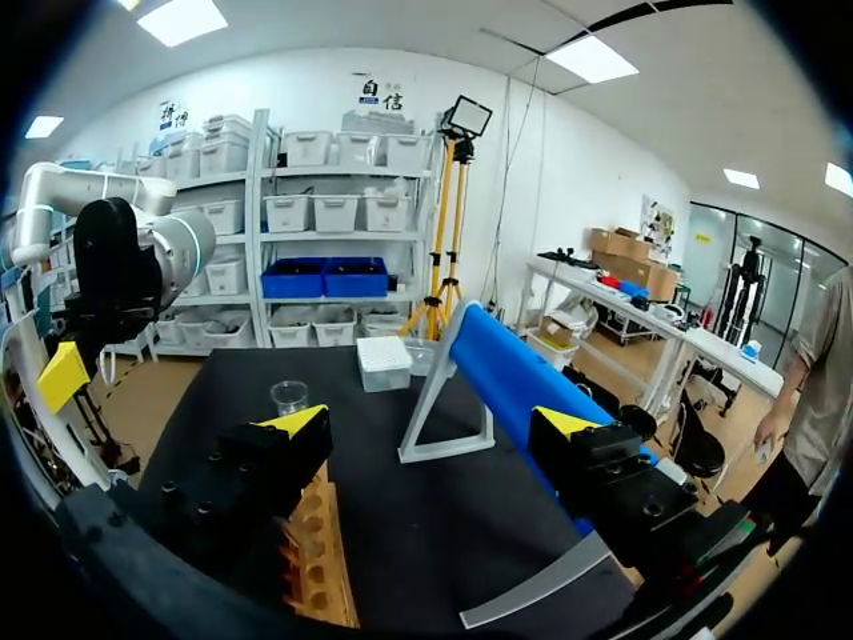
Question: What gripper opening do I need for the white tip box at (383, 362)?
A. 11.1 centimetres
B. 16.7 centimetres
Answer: A. 11.1 centimetres

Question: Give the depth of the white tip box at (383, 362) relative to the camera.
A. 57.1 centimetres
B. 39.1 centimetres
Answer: A. 57.1 centimetres

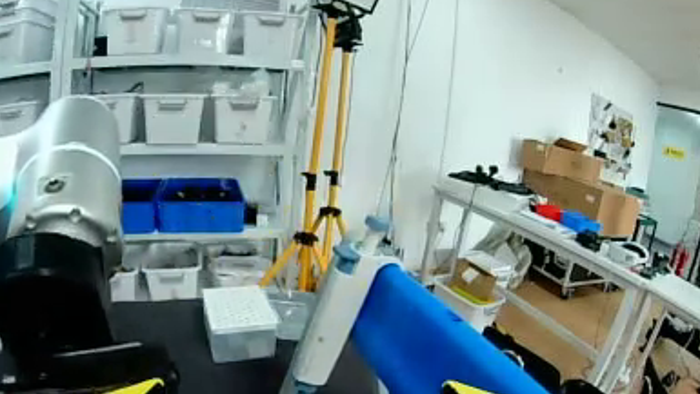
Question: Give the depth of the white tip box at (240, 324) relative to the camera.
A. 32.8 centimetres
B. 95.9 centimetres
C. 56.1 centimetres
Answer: C. 56.1 centimetres

